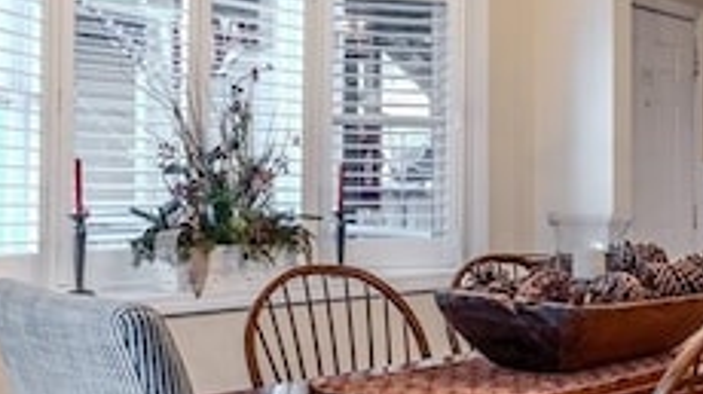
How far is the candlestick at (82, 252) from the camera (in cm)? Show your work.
Endpoints: (79, 210), (82, 294)
Physical span ≈ 22.8 cm
Span in the image = √((82 - 79)² + (294 - 210)²) = 84 px
Focal length ≈ 1070 px
Distance from the camera = focal length × physical span / span in the image = 1070 × 22.8 / 84 = 290.4 cm
